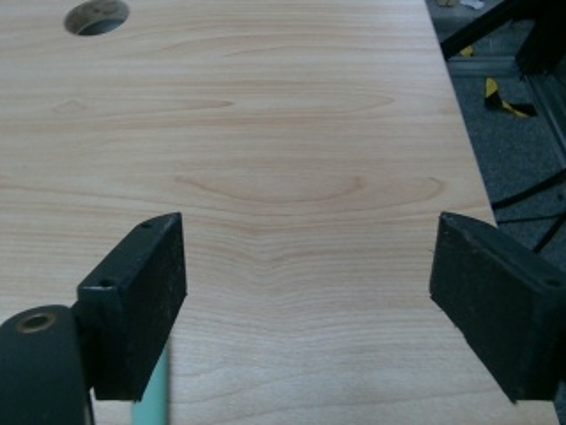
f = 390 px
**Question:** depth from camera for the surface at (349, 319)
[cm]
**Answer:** 16.7 centimeters

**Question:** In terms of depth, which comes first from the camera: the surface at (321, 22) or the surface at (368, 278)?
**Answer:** the surface at (368, 278)

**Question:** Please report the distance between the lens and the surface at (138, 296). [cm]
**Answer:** 7.2 centimeters

